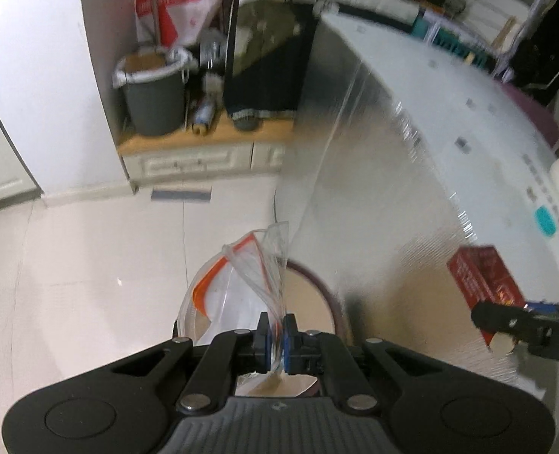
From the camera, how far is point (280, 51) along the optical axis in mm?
775

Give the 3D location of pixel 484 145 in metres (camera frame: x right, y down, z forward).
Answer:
(0.326, -0.140, 0.353)

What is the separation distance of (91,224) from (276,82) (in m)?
0.864

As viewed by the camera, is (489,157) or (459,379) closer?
(459,379)

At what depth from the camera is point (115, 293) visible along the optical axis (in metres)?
0.821

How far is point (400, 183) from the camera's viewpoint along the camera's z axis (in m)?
0.358

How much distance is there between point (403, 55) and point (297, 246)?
1.932 feet

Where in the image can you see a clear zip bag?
(237, 279)

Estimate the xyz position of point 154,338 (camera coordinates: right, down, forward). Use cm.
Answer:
(-39.3, 34.0, 77.2)

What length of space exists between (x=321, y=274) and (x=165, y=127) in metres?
0.702

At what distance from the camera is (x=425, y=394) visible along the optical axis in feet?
0.176

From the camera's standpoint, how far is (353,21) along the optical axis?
572mm

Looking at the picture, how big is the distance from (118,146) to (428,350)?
40.54 inches

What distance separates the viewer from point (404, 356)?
0.265 feet

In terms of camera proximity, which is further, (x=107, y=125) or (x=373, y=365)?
(x=107, y=125)

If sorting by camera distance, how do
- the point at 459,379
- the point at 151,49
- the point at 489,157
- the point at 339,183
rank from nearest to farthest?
1. the point at 459,379
2. the point at 489,157
3. the point at 339,183
4. the point at 151,49

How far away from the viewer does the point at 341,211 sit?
1.794 feet

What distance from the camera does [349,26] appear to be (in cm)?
53.0
